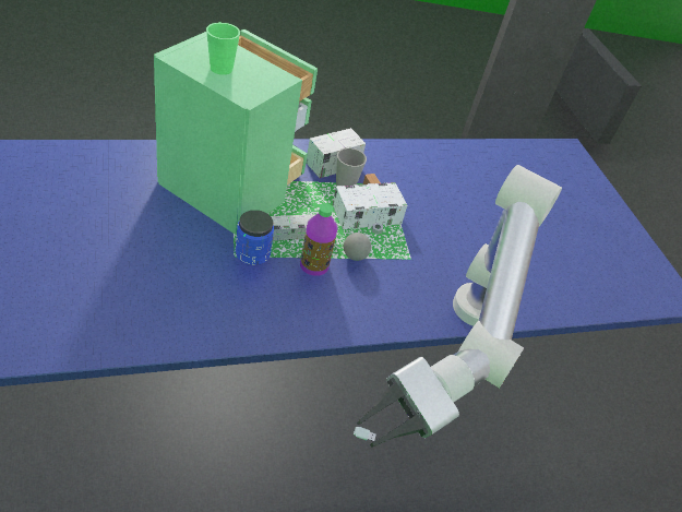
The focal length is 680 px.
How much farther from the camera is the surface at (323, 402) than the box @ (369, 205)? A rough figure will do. Just about 2 feet.
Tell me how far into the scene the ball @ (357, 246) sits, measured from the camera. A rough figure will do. Roughly 5 feet from the viewpoint.
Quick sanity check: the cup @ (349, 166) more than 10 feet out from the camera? No.
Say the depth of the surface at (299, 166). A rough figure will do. I'd say 6 feet.
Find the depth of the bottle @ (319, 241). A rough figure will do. 5 feet from the camera.
